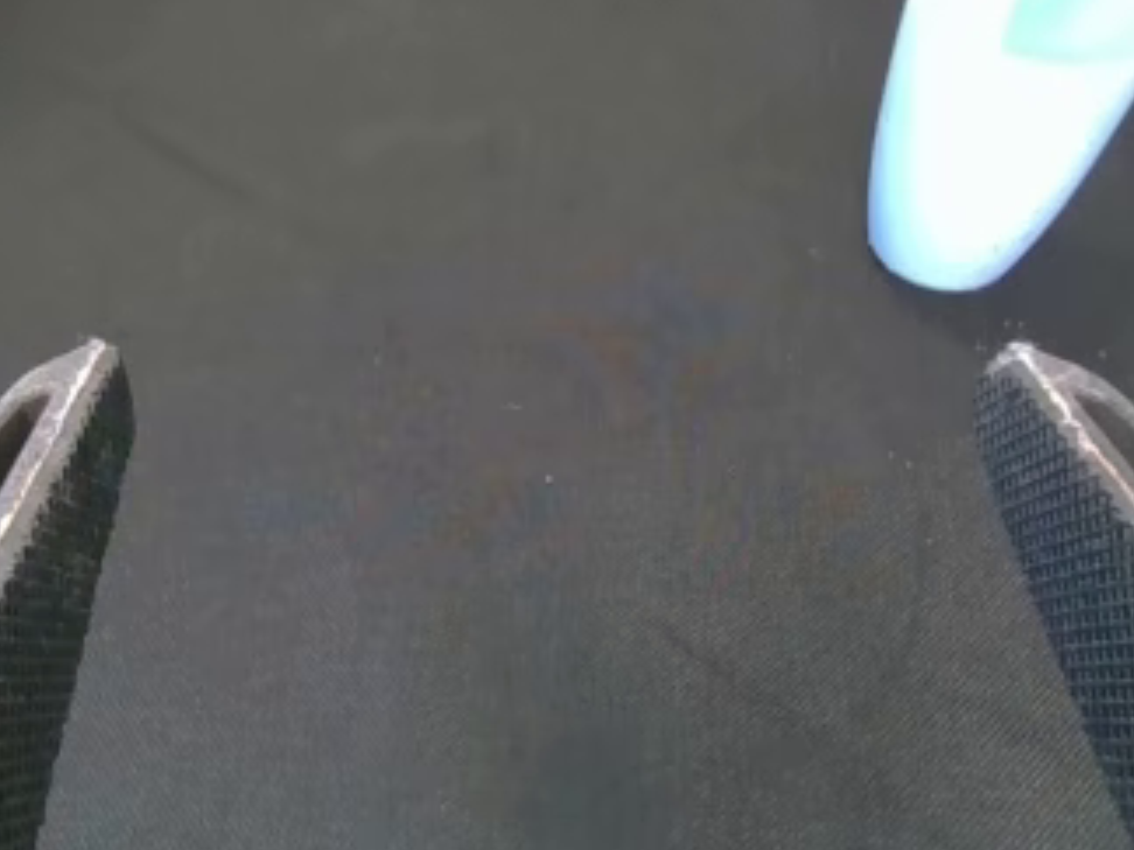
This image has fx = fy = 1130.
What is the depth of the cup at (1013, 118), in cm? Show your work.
Actual size: about 7.4 cm
Endpoints: (893, 45), (1090, 165)
Apparent size = sqrt((1090 - 893)^2 + (165 - 45)^2) = 231 px
Distance from the camera = focal length * actual size / apparent size = 1130 * 7.4 / 231 = 36.2 cm
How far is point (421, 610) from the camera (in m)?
0.346
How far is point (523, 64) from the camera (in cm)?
50.8
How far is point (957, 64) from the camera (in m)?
0.347
